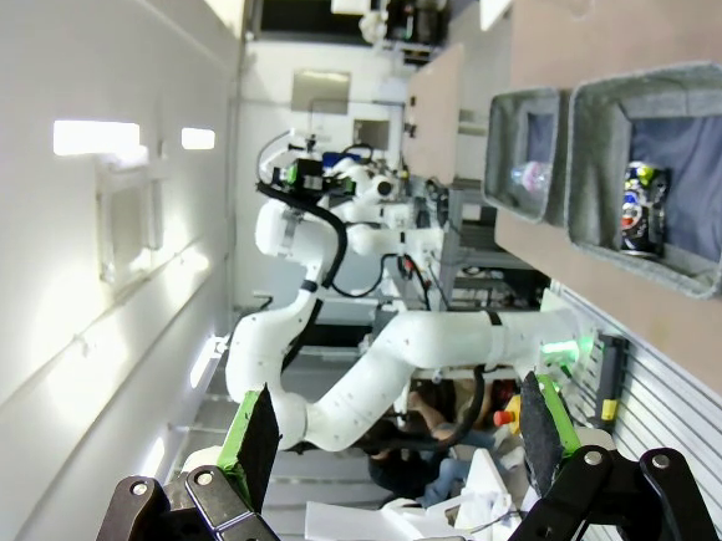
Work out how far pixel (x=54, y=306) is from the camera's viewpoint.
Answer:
1971 mm
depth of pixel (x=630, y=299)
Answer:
540 mm
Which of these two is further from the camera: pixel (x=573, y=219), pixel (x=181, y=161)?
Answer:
Pixel (x=181, y=161)
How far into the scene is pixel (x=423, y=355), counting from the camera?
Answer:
834 mm
